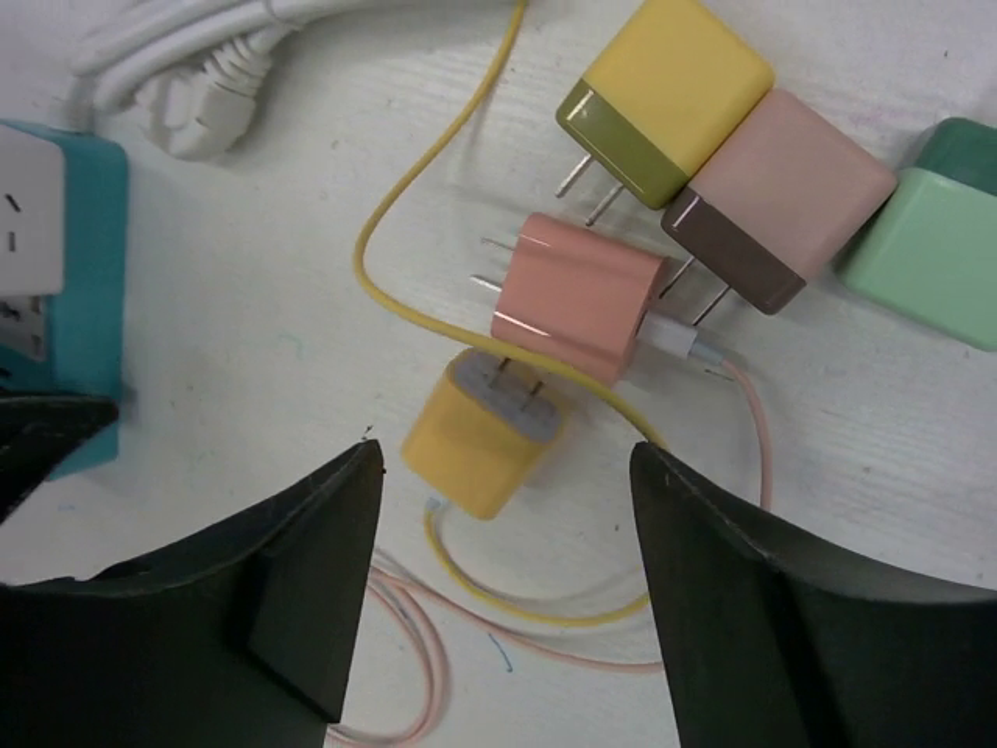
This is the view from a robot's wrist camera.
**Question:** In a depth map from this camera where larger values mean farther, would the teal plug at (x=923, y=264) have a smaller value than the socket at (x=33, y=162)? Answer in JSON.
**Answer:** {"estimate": "yes"}

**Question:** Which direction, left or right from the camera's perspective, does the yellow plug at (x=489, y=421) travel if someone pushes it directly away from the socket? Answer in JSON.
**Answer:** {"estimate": "right"}

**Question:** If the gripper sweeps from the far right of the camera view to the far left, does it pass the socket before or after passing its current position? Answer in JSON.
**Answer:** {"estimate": "after"}

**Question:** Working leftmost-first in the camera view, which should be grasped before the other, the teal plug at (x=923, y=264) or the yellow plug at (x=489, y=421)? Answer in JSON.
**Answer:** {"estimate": "the yellow plug"}

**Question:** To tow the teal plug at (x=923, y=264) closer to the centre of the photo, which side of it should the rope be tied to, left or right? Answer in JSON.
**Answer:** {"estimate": "left"}

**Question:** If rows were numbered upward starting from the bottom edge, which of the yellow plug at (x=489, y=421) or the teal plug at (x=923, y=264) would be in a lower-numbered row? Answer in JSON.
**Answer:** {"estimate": "the yellow plug"}

